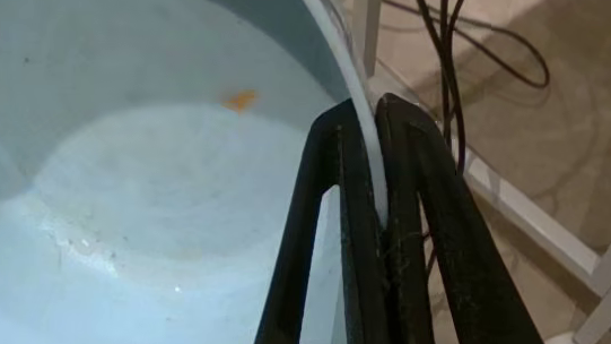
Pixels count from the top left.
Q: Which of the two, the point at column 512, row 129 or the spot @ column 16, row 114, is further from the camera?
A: The point at column 512, row 129.
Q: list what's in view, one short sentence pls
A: A pale round container with a small orange bit inside, black gripper fingers, dark cables, a white frame and a tan floor.
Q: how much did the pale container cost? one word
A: Unknown
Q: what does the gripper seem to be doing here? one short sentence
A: It seems to be gripping the rim of a pale container, maybe to move it.
